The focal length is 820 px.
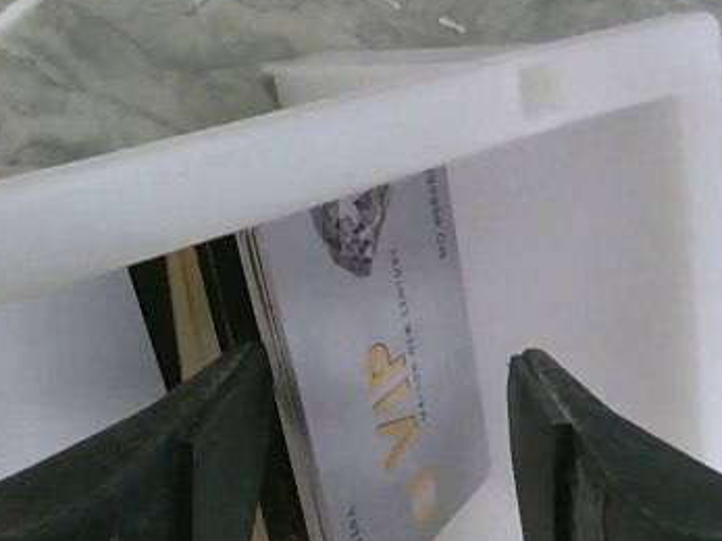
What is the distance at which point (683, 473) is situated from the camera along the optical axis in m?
0.083

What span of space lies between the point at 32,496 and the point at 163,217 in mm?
31

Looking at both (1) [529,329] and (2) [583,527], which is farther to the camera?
(1) [529,329]

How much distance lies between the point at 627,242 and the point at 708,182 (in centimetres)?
1.6

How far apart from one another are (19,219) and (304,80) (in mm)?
87

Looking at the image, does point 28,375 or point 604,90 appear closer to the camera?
point 604,90

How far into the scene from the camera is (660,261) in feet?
0.404

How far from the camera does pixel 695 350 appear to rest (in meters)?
0.127

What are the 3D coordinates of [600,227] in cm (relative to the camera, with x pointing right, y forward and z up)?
(3.9, 13.2, 0.7)

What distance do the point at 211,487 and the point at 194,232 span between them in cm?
3.9

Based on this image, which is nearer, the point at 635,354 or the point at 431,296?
the point at 635,354

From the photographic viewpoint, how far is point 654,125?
0.116 metres

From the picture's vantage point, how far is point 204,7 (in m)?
0.157

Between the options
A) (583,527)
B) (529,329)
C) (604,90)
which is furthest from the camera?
(529,329)

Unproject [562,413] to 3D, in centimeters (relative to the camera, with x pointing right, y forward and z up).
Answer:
(2.6, 10.4, -1.8)

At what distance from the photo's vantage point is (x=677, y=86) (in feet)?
0.368

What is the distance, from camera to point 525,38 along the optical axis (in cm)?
19.4

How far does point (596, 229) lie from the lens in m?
0.134

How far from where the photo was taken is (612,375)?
0.466 ft

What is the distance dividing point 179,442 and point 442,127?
1.93 inches

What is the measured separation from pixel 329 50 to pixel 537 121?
0.079 metres

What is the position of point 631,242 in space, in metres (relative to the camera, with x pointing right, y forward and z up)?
(0.043, 0.127, 0.004)

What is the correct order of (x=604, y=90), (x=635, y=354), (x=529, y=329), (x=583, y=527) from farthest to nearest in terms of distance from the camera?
1. (x=529, y=329)
2. (x=635, y=354)
3. (x=604, y=90)
4. (x=583, y=527)
